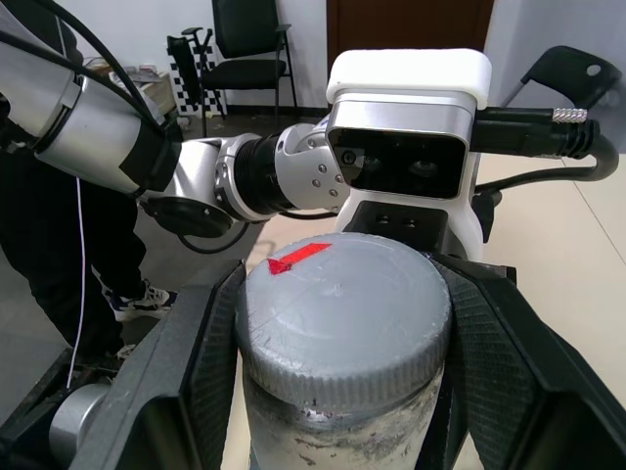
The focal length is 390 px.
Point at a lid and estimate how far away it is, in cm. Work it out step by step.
Position in the image: (344, 313)
Edge pixels: (237, 322), (449, 322)
Apparent size = 449 − 237 = 212 px
True size ≈ 4.3 cm
Depth = focal length × true size ÷ apparent size = 390 × 4.3 ÷ 212 = 7.9 cm
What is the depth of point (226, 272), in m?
0.085
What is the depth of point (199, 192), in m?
0.296
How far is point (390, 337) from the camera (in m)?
0.074
